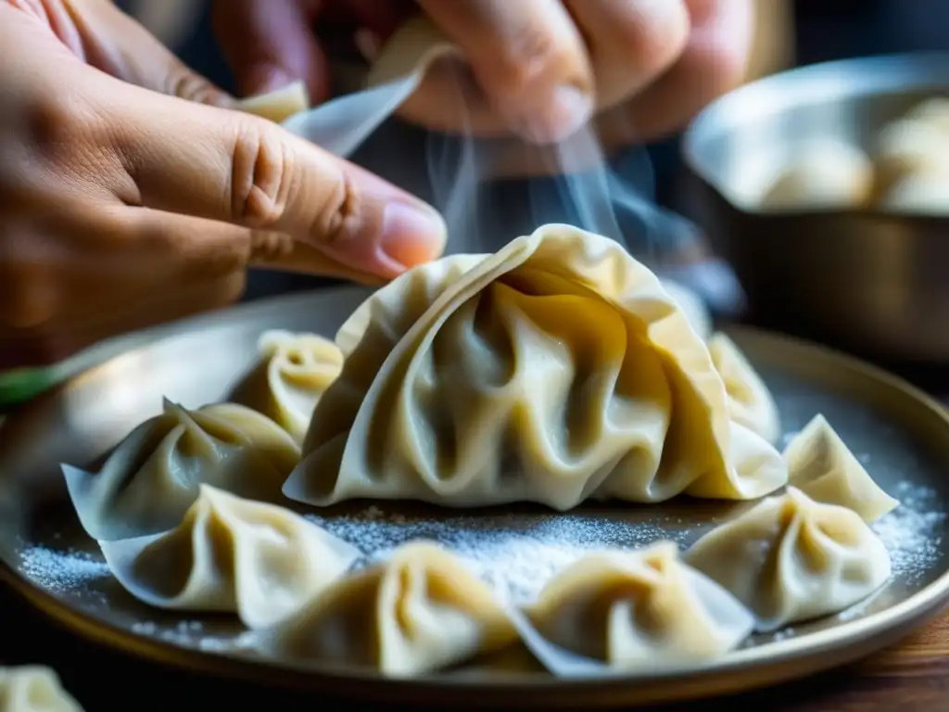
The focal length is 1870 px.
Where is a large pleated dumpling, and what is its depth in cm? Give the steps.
Position in the image: (526, 388)
Endpoints: (329, 388), (724, 388)
Size in the image = 724 - 329 = 395 px
Physical size ≈ 7.5 cm
Distance from the camera = focal length * physical size / size in the image = 1870 * 7.5 / 395 = 35.5 cm
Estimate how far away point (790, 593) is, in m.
0.312
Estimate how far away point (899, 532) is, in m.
0.345
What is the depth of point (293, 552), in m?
0.325
